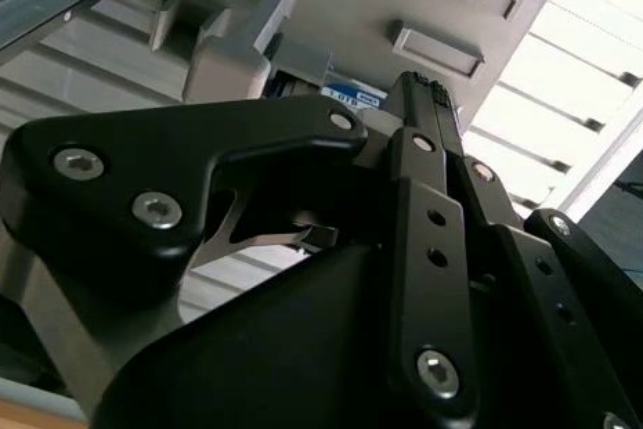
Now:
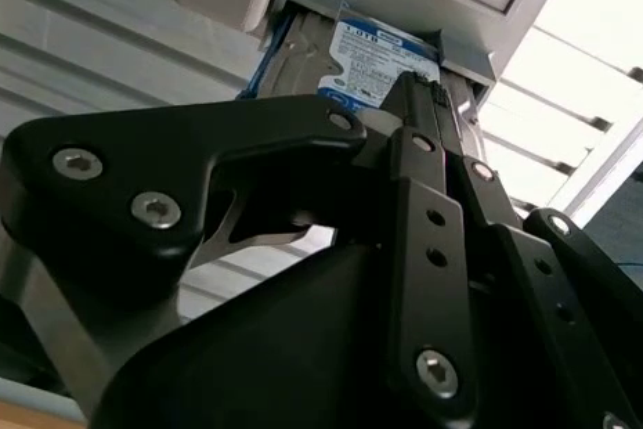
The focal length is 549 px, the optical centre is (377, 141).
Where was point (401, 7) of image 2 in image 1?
[380, 69]
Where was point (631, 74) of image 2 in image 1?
[585, 124]
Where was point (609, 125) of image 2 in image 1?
[568, 167]
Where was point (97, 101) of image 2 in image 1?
hidden
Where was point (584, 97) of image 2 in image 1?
[544, 143]
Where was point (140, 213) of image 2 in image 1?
on the gripper
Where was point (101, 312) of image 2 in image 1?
on the gripper
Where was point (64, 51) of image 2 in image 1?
[82, 103]
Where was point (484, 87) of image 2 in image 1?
hidden
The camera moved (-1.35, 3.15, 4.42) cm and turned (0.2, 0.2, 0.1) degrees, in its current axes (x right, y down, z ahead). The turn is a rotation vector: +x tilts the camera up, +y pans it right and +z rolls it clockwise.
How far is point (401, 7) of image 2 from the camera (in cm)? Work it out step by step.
Same point in image 1: (380, 69)
Lens distortion: small
Without the rotation = (380, 69) rotated by (-0.2, -0.2, -0.1) degrees = (378, 71)
Disparity in y = 71 - 7 = 64 px
Pixels from centre = 71 - 141 = -70 px
Depth = (focal length * move down - pixels from centre * move ahead) / disparity = (549 * 3.15 - (-70) * 4.42) / 64 = (1729.35 - (-309.4)) / 64 = 2038.75 / 64 = 31.9 cm
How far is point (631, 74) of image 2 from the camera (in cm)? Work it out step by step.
Same point in image 1: (585, 124)
Lens distortion: small
Without the rotation = (585, 124) rotated by (-0.2, -0.2, -0.1) degrees = (583, 126)
Disparity in y = 126 - 74 = 52 px
Pixels from centre = 126 - 141 = -15 px
Depth = (focal length * move down - pixels from centre * move ahead) / disparity = (549 * 3.15 - (-15) * 4.42) / 52 = (1729.35 - (-66.3)) / 52 = 1795.65 / 52 = 34.5 cm
